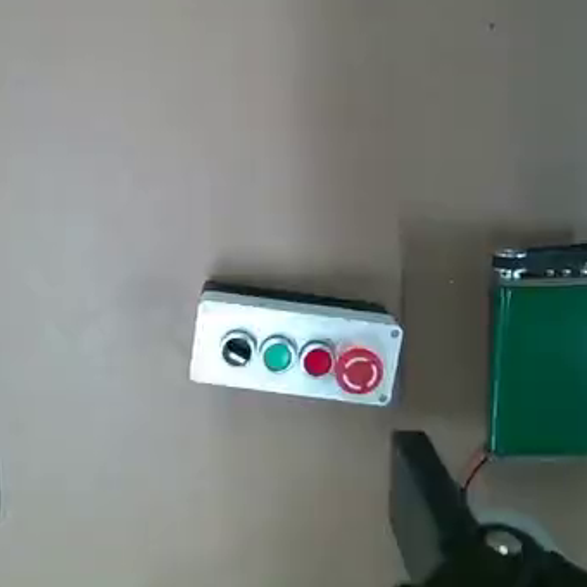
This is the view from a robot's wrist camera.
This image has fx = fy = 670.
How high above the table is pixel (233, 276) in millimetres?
0 mm
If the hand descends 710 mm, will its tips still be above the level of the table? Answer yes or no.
No
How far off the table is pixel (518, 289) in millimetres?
63 mm
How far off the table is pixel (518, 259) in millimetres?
60 mm
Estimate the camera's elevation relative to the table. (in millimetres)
599 mm
